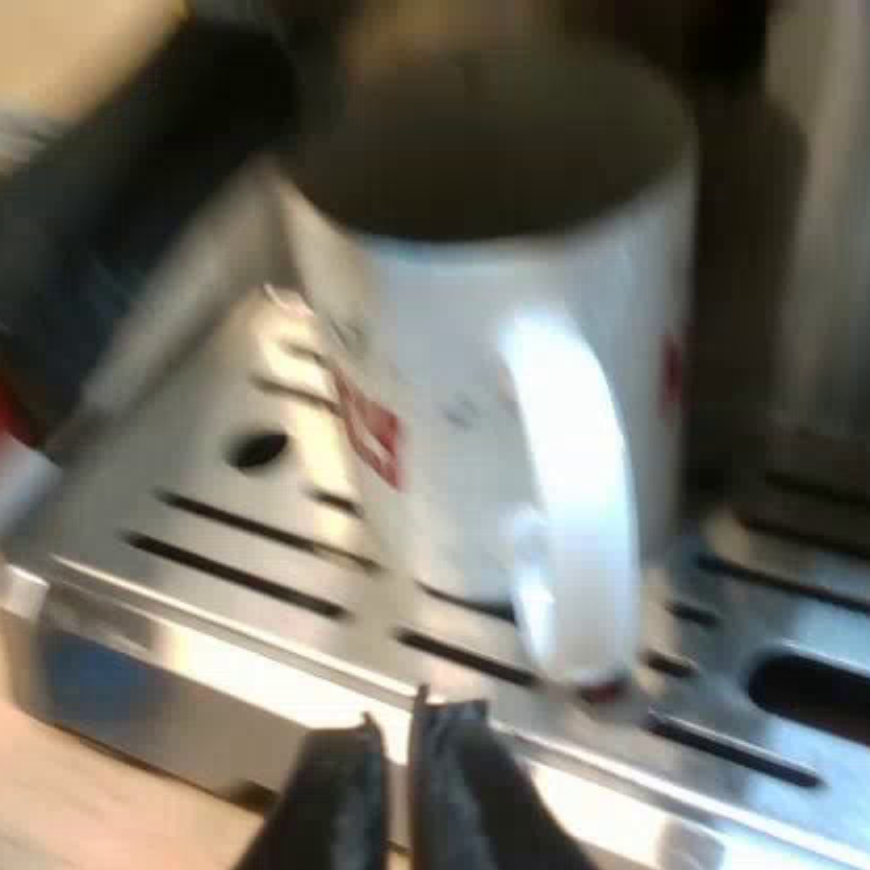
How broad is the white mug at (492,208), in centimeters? That'd be about 7.4 cm.
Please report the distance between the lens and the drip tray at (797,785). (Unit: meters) About 0.263 m from the camera.
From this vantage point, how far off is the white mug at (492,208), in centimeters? The white mug at (492,208) sits about 27.0 cm away.
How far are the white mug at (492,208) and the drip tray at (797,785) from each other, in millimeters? Roughly 135 mm.
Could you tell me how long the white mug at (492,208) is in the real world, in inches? 4.7 in end to end.
